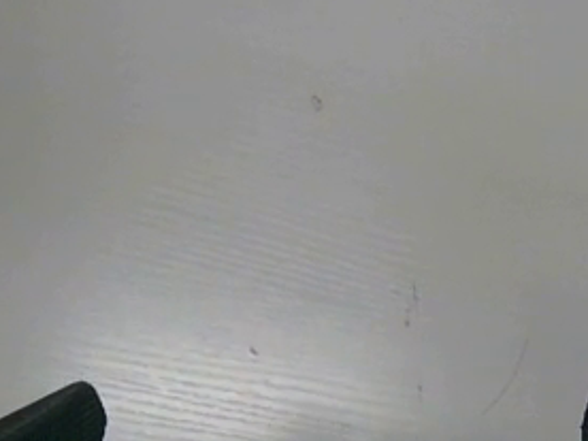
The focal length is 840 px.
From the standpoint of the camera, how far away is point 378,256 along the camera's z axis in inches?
14.44

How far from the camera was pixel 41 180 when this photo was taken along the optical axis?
14.92 inches

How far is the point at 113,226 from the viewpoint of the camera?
37.3 cm

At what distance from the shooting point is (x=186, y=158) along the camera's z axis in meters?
0.380

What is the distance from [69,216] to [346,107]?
13.1cm

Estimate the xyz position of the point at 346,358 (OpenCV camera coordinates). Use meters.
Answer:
(0.023, 0.060, 0.356)

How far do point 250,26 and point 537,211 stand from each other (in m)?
0.156

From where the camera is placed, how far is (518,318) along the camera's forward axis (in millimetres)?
358

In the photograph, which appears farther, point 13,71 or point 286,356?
point 13,71

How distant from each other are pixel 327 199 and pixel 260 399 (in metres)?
0.092

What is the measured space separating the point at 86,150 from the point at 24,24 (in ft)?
0.217

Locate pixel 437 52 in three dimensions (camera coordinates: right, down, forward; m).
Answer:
(0.067, -0.077, 0.391)

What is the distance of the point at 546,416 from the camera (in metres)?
0.347

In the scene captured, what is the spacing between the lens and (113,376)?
0.356 meters

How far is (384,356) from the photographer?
355mm

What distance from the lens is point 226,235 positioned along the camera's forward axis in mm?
371

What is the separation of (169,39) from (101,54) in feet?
0.102

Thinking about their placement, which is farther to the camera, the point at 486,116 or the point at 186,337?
the point at 486,116

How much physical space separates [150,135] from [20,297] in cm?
9.0

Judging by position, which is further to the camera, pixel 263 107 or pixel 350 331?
pixel 263 107

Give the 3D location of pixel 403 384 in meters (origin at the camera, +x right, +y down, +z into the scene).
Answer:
(0.047, 0.070, 0.352)
